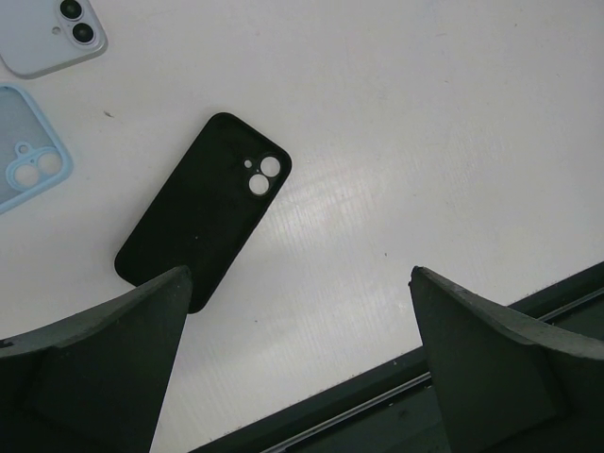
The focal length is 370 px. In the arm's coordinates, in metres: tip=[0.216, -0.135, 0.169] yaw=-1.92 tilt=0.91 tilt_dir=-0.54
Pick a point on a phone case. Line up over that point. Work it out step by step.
Phone case: pixel (204, 214)
Going straight down, the gripper lands at: (256, 253)
Error right in the picture ≈ -0.041 m
Error up in the picture ≈ 0.032 m
Picture right, in the arm's axes = (cos(yaw), sin(yaw)) = (cos(-1.92), sin(-1.92)) = (-0.342, -0.940)
Picture up, in the arm's axes = (-sin(yaw), cos(yaw)) = (0.940, -0.342)
Move = error right * picture right + error up * picture up = -0.041 * (-0.342, -0.940) + 0.032 * (0.940, -0.342) = (0.044, 0.028) m
New position = tip + move = (0.216, -0.135) + (0.044, 0.028) = (0.260, -0.107) m
Distance to move = sqrt(0.044^2 + 0.028^2) = 0.052 m
Lined up already (within 0.02 m)? 0.052 >= 0.02, so no
